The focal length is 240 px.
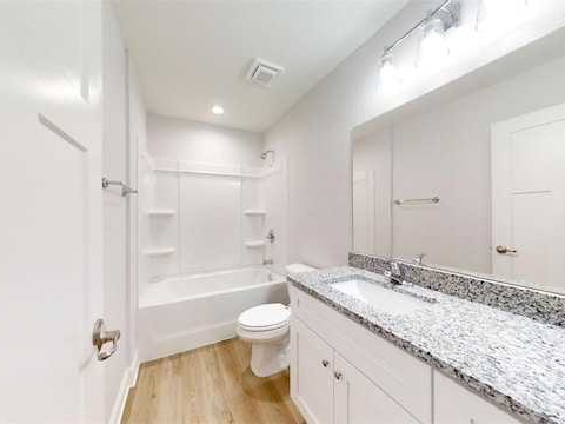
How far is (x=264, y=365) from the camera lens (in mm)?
1743

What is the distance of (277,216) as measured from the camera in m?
2.78

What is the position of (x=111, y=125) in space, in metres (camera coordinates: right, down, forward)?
(-0.94, -0.47, 1.24)

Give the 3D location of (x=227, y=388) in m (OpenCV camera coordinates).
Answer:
(-0.39, 1.22, 1.63)

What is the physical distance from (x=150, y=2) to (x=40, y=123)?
1310 mm

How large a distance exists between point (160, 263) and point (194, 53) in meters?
2.07

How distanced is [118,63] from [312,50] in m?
1.23

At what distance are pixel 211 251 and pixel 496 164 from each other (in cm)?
267

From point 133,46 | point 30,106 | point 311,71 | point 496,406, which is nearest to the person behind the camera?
point 30,106

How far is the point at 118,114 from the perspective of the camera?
1373 mm

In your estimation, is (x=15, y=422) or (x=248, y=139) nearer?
(x=15, y=422)

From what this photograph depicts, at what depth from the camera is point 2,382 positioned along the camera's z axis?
0.97ft

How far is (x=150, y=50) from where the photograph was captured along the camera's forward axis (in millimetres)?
1561

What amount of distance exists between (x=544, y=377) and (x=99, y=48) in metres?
1.46

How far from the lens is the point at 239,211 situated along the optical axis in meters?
3.07

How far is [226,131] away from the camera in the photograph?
2977mm

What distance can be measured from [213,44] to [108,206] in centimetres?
122

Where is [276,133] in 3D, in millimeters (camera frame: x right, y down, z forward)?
(-95, -935, 2825)

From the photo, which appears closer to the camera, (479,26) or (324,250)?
(479,26)

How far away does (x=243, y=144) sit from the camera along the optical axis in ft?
10.1

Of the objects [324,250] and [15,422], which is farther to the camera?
[324,250]

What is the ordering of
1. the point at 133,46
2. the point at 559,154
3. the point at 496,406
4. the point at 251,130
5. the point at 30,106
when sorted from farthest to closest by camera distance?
the point at 251,130 > the point at 133,46 > the point at 559,154 > the point at 496,406 > the point at 30,106

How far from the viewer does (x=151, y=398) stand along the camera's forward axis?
1513 millimetres
